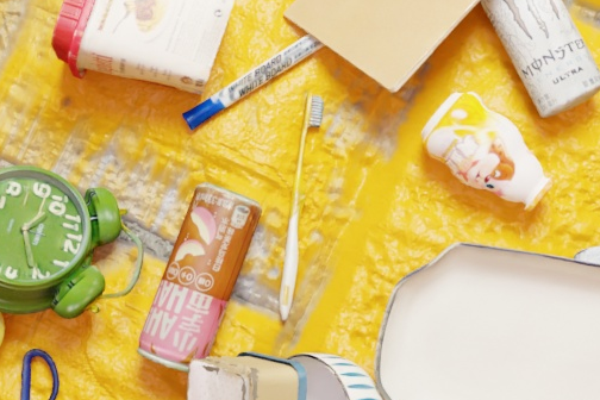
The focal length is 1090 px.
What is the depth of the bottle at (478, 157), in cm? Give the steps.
Opposite edges: (435, 110), (542, 195)
Physical size parallel to the image plane: about 11.0 cm
Size in the image = sqrt((542 - 435)^2 + (195 - 110)^2) = 137 px
Distance from the camera = focal length * physical size / size in the image = 1090 * 11.0 / 137 = 87.5 cm
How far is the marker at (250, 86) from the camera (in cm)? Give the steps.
Opposite edges: (186, 123), (317, 39)
Physical size parallel to the image plane: about 13.0 cm
Size in the image = sqrt((317 - 186)^2 + (123 - 39)^2) = 156 px
Distance from the camera = focal length * physical size / size in the image = 1090 * 13.0 / 156 = 90.8 cm
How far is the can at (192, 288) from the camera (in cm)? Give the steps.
Opposite edges: (230, 191), (165, 366)
Physical size parallel to the image plane: about 15.1 cm
Size in the image = sqrt((230 - 165)^2 + (366 - 191)^2) = 187 px
Distance from the camera = focal length * physical size / size in the image = 1090 * 15.1 / 187 = 88.0 cm
